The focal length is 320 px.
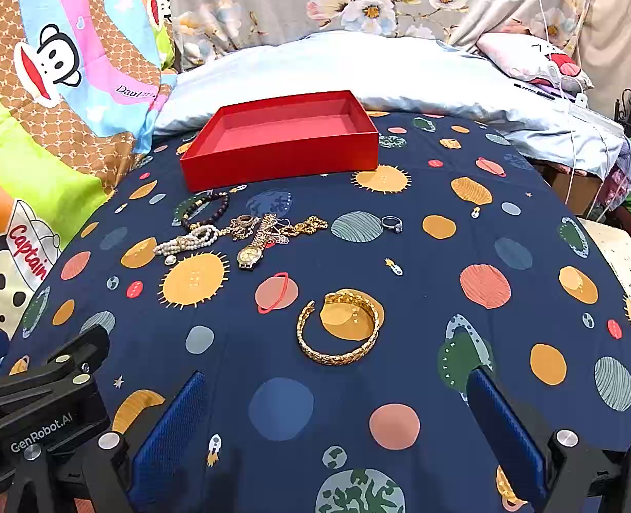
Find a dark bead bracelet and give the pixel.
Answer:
(206, 208)

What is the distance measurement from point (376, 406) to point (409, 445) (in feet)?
0.107

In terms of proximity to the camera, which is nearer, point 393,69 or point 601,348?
point 601,348

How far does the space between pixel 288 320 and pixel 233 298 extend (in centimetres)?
5.3

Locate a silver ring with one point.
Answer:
(393, 223)

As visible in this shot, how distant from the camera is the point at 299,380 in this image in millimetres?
199

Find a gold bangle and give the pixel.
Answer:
(342, 325)

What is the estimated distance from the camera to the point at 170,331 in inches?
9.30

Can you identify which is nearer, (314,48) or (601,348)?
(601,348)

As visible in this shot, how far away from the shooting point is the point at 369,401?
18.3 centimetres

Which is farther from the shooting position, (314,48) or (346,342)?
(314,48)

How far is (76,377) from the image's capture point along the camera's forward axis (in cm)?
8.3

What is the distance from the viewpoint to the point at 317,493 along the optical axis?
143 mm

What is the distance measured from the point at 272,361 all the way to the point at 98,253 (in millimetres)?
276

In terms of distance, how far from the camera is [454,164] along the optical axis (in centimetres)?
39.4

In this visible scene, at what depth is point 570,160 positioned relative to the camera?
0.520 metres

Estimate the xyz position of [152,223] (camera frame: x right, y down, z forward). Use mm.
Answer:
(-199, -44, 355)

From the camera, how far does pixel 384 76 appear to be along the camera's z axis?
27.04 inches

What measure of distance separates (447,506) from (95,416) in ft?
0.586

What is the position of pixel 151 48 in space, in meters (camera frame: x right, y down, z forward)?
(-0.503, -0.638, 0.723)

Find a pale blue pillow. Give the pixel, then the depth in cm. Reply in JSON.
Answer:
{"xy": [363, 69], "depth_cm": 74.8}

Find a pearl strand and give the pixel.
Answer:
(187, 240)

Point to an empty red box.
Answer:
(280, 140)
